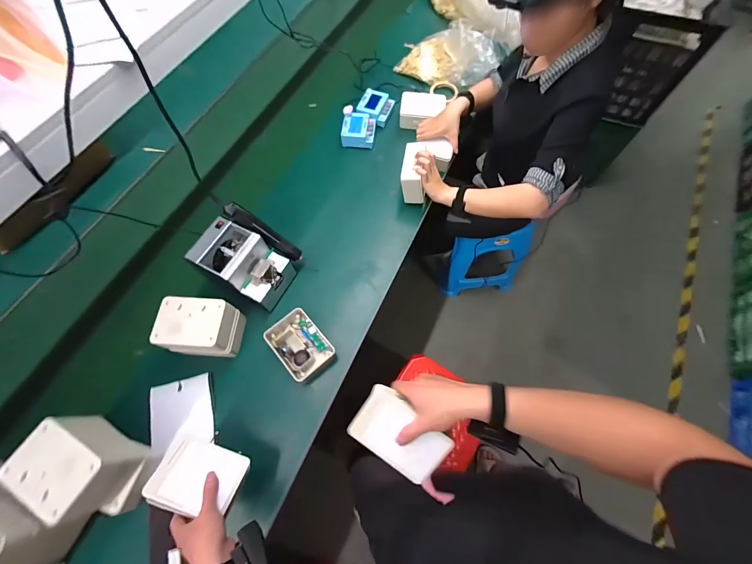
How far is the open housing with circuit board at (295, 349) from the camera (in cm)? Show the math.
Edges: (280, 320), (320, 370)
Actual span ≈ 15.0 cm
Apparent span = sqrt((320 - 280)^2 + (370 - 320)^2) = 64 px
Focal length ≈ 320 px
Depth = focal length * actual span / apparent span = 320 * 15.0 / 64 = 75.0 cm
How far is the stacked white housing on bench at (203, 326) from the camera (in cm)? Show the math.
Edges: (153, 323), (244, 329)
Actual span ≈ 20.6 cm
Apparent span = sqrt((244 - 153)^2 + (329 - 323)^2) = 91 px
Depth = focal length * actual span / apparent span = 320 * 20.6 / 91 = 72.4 cm
